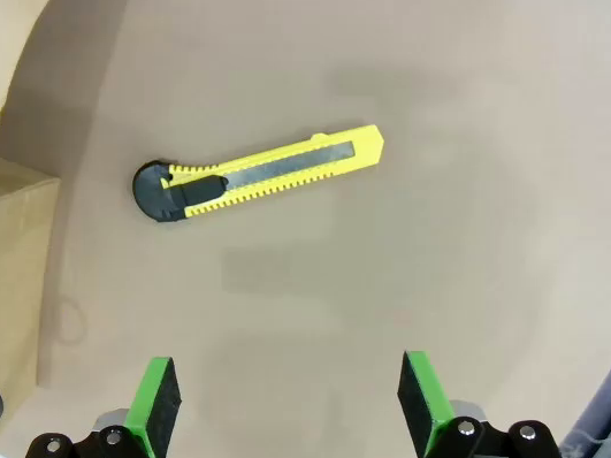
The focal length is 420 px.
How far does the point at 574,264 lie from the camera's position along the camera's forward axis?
0.877 ft

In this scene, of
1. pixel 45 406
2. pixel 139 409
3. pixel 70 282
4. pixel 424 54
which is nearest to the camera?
pixel 139 409

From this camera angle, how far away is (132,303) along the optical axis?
25.9 centimetres

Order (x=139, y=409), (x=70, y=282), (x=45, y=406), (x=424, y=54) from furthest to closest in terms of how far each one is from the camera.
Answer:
(x=45, y=406), (x=70, y=282), (x=424, y=54), (x=139, y=409)

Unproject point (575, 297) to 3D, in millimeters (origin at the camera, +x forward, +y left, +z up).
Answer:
(275, -211, -51)

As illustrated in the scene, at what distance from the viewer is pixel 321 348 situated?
273mm

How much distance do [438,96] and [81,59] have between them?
220 millimetres

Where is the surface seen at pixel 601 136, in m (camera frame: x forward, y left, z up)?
(0.244, -0.215, 0.069)

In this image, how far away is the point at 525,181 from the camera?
0.249m

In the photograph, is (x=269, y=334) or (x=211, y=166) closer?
(x=211, y=166)

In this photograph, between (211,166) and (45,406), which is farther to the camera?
(45,406)

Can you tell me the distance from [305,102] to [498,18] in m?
0.138

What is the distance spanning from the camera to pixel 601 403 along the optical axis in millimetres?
1273

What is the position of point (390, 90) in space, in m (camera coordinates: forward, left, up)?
(0.232, -0.050, 0.081)

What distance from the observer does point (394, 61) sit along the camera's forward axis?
22.8 centimetres

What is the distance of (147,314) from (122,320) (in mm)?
20

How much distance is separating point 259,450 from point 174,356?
106mm

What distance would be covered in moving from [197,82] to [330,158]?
89 mm

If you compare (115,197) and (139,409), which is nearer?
(139,409)

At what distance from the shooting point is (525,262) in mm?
264

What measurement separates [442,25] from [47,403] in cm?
40.5

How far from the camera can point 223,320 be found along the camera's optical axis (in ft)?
0.868

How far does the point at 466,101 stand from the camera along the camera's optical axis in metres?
0.235
